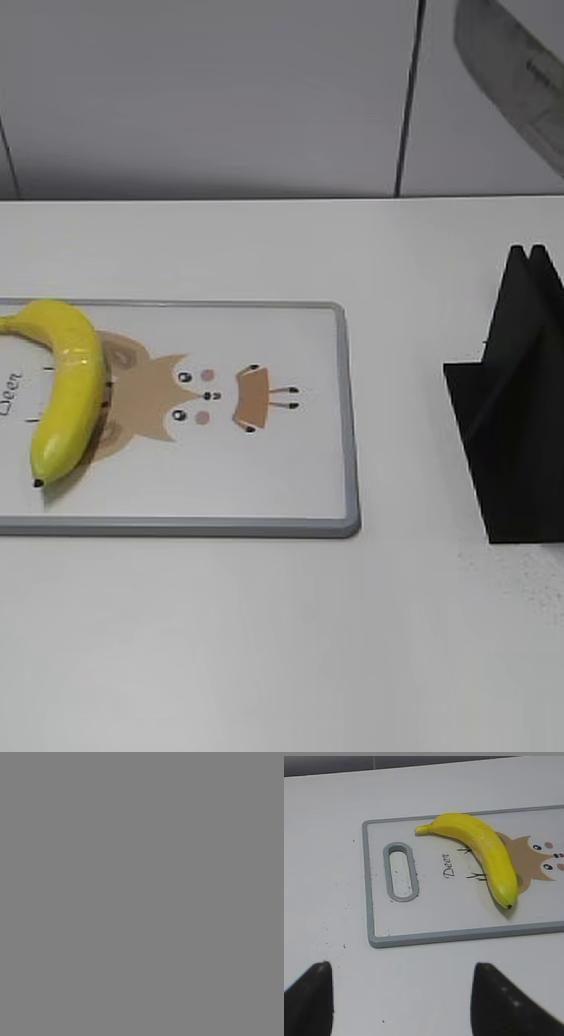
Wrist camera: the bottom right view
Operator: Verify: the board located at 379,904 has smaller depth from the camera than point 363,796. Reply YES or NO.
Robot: YES.
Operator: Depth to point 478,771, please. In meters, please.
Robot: 0.65m.
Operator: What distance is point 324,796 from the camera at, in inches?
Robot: 24in.
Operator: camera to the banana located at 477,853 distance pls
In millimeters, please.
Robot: 480mm.
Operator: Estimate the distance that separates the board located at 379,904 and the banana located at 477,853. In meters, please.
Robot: 0.14m.
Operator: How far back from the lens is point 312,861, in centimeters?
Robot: 50cm.
